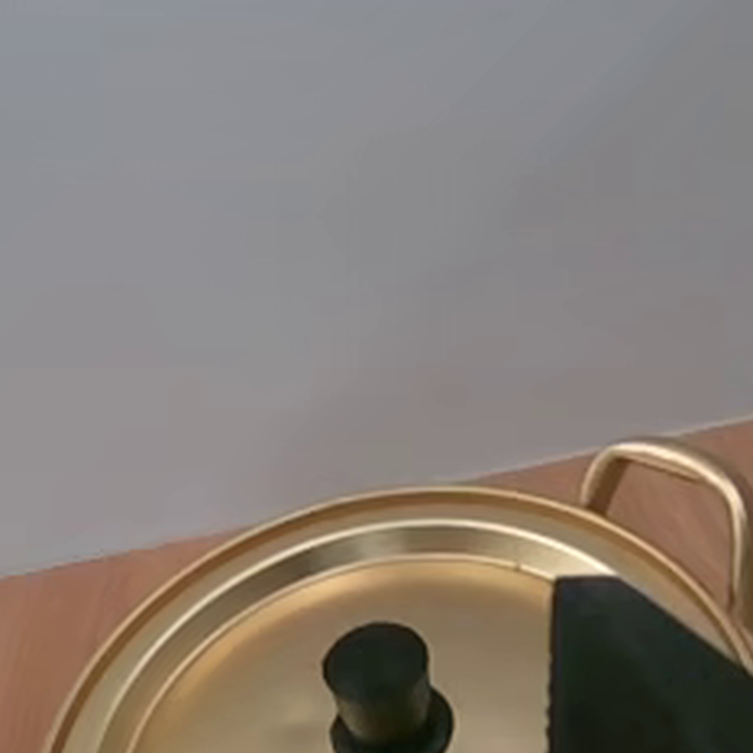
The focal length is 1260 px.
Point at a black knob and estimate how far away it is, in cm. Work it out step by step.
Position in the image: (392, 728)
Endpoints: (337, 707), (440, 695)
Size in the image = √((440 − 337)² + (707 − 695)²) = 104 px
True size ≈ 2.3 cm
Distance from the camera = focal length × true size ÷ size in the image = 1260 × 2.3 ÷ 104 = 27.9 cm
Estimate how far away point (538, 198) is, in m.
0.424
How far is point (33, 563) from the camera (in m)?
0.498
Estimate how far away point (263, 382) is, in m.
0.459
